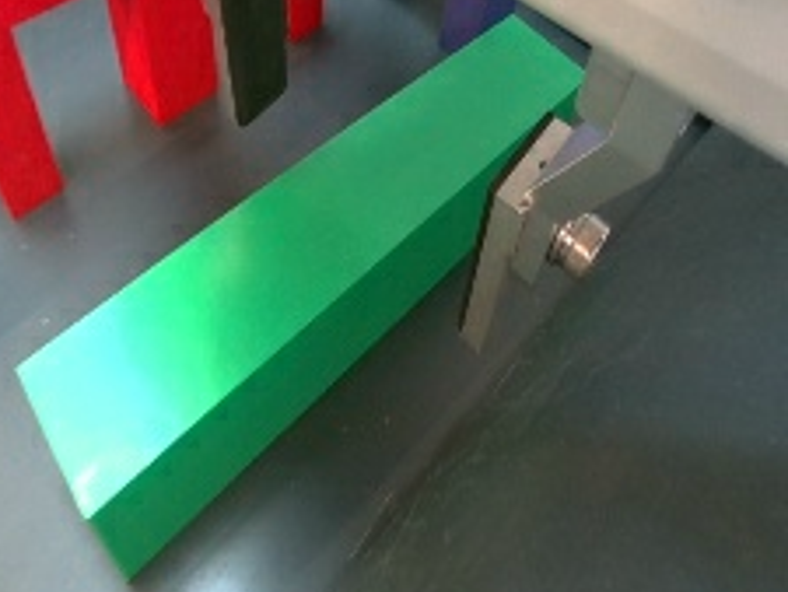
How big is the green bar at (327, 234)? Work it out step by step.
Real size ~ 19.8 cm
Endpoints: (69, 478), (538, 36)
Size in pixels = sqrt((538 - 69)**2 + (478 - 36)**2) = 644 px
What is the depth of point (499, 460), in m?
0.147
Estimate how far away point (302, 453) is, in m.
0.168
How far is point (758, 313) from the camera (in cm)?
14.0
